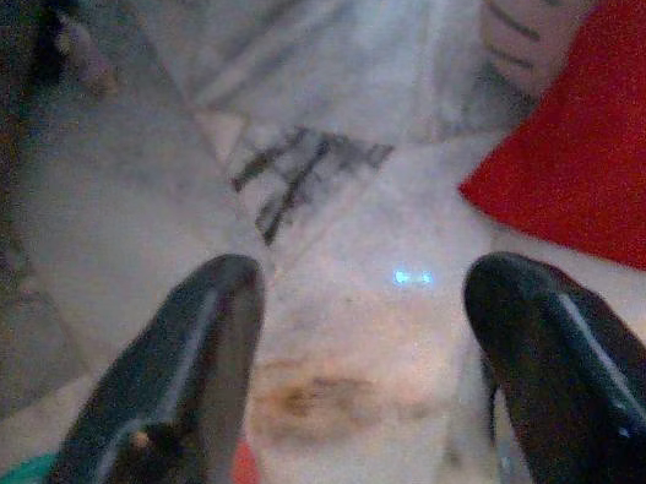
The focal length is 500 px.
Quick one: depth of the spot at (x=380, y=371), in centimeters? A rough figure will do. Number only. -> 63
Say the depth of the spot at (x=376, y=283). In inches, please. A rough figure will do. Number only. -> 25
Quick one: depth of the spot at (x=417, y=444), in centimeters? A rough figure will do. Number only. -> 62
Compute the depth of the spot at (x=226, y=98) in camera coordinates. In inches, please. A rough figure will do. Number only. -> 26
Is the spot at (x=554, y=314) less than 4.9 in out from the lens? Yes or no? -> Yes.
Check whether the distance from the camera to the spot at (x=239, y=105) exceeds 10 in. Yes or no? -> Yes.
